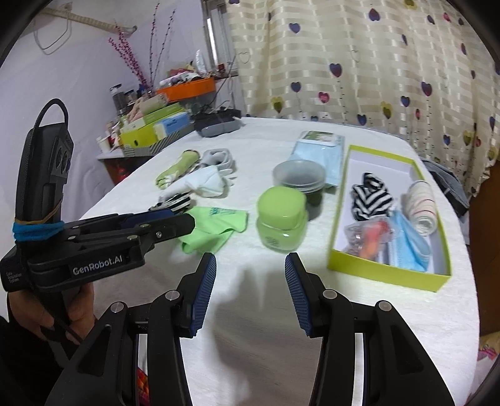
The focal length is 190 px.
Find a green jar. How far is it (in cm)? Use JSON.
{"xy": [282, 221], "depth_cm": 18.4}
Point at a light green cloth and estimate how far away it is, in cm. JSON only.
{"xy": [216, 224], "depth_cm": 25.7}
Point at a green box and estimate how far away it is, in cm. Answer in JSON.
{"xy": [370, 158], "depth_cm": 32.9}
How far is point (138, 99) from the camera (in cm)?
88.5
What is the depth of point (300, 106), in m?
0.691
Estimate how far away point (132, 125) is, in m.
0.565
